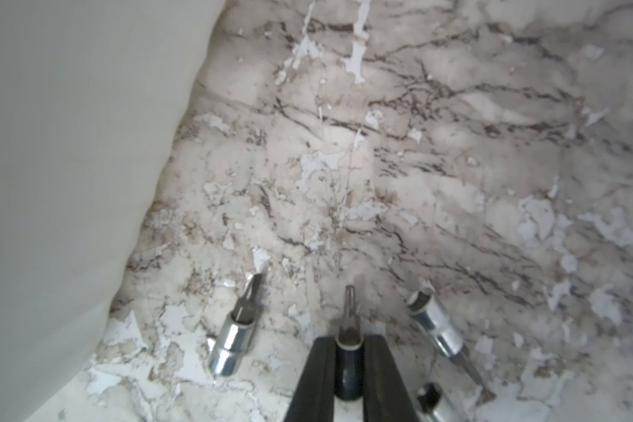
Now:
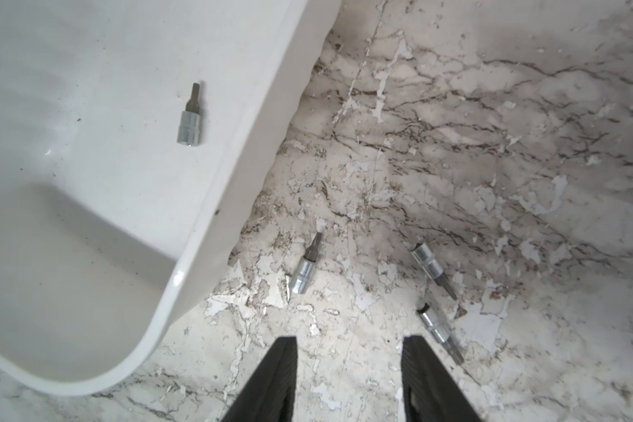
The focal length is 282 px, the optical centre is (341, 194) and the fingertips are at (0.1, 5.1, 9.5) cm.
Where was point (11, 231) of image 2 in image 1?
out of view
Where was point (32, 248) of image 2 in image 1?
out of view
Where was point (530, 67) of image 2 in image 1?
out of view
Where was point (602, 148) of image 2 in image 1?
out of view
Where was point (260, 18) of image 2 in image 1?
out of view
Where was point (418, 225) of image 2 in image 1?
[422, 261]
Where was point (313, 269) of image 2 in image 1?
[249, 332]
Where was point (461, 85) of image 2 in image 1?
[507, 13]
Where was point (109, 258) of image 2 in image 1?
out of view
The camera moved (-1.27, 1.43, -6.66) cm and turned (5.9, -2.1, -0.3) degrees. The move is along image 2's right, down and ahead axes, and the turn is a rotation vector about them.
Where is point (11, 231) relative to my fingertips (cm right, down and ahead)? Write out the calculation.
In image 1: out of view, so can't triangulate
Depth ~ 16.6 cm
Right of the camera ~ -19.5 cm
Down from the camera ~ 2.0 cm
Offset = (right, down, depth) - fingertips = (-19.5, 2.0, 16.6) - (0.1, 5.1, 9.5) = (-19.6, -3.1, 7.1) cm
Between the fingers? no
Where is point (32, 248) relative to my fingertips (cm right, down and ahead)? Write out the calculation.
In image 1: out of view, so can't triangulate
Depth ~ 16.6 cm
Right of the camera ~ -18.2 cm
Down from the camera ~ 3.0 cm
Offset = (right, down, depth) - fingertips = (-18.2, 3.0, 16.6) - (0.1, 5.1, 9.5) = (-18.3, -2.1, 7.1) cm
Between the fingers? no
